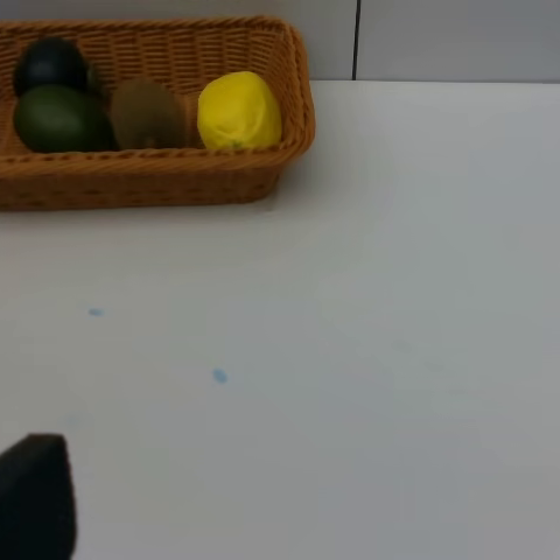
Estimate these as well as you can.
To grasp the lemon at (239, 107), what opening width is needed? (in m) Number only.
0.055
